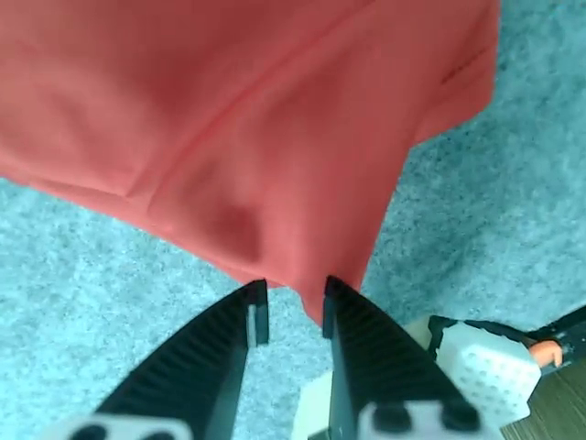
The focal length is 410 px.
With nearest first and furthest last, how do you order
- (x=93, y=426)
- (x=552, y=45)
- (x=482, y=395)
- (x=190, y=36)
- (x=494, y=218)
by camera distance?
(x=93, y=426) → (x=190, y=36) → (x=552, y=45) → (x=494, y=218) → (x=482, y=395)

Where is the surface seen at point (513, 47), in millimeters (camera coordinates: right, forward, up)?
(72, 135, 57)

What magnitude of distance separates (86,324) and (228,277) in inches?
2.43

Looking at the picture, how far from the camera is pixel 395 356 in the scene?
9.5 cm

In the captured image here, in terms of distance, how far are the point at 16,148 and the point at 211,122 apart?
57 millimetres

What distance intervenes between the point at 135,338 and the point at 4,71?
112mm

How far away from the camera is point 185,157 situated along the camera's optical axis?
131mm

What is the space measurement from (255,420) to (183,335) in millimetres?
141

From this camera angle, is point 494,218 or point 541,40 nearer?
point 541,40

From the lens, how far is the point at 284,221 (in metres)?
0.142

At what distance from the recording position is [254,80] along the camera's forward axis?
0.126 meters

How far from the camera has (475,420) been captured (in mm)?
75

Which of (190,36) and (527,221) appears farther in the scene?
(527,221)

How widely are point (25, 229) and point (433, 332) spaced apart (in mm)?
186

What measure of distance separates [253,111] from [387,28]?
0.149ft

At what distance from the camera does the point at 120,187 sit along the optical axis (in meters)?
0.135

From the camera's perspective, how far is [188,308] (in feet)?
0.559

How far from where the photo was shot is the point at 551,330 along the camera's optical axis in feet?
0.732

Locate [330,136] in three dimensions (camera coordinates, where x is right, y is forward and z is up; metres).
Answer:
(0.012, 0.129, 0.026)

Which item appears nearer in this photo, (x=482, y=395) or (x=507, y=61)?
(x=507, y=61)

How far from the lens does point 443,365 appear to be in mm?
210

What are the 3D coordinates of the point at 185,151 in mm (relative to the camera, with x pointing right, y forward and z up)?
(-34, 131, 22)

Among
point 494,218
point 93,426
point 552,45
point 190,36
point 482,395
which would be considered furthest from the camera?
point 482,395
